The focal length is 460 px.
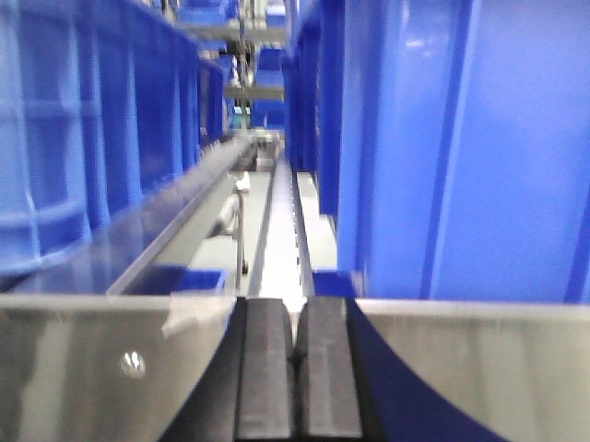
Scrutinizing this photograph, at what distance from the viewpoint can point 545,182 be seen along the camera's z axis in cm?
19.2

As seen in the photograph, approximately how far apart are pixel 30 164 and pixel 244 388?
20.1 cm

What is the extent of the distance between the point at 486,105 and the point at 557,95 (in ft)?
0.100

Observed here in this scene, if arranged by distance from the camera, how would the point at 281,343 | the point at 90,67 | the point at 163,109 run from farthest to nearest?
the point at 163,109
the point at 90,67
the point at 281,343

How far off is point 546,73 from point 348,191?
0.333ft

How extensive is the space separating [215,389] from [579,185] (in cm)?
18.2

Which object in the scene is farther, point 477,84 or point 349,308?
point 477,84

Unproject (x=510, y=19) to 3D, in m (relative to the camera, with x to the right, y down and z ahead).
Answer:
(0.083, -0.072, 0.175)

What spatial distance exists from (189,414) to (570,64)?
19.0cm

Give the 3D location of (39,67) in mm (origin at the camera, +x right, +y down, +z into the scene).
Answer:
(-124, -69, 225)

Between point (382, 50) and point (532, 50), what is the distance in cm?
5.7

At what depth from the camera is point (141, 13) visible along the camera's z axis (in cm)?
35.9

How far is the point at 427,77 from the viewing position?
0.181m

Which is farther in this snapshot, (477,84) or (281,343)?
(477,84)

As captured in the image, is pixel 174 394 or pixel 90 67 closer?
pixel 174 394

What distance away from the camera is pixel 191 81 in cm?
54.7

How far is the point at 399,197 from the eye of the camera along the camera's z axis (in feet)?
0.643

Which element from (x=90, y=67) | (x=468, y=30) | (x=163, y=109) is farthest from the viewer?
(x=163, y=109)

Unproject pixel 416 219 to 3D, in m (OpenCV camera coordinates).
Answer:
(0.054, 0.005, 0.198)

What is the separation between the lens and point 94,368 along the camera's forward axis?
0.183 m

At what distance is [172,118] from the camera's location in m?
0.486

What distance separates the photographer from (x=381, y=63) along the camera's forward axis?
0.611 ft

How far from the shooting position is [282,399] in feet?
0.249
